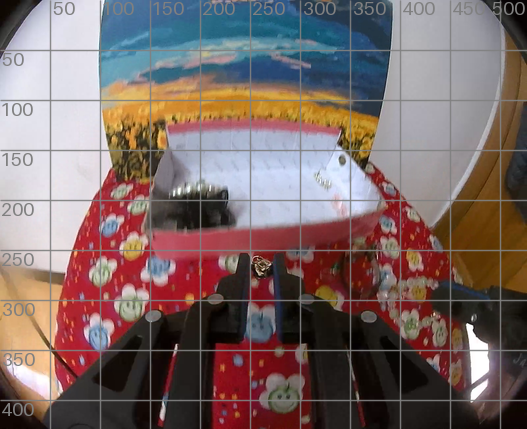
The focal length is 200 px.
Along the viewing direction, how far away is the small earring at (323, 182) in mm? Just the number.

321

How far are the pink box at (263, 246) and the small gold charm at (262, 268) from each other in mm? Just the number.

82

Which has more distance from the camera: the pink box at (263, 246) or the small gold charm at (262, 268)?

pink box

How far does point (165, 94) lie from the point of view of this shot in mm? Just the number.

228

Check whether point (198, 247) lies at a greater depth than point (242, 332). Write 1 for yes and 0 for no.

1

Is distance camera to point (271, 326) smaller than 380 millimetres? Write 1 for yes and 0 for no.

1

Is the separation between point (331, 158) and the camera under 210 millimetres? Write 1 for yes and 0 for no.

0

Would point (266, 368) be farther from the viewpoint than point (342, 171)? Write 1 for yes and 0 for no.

0

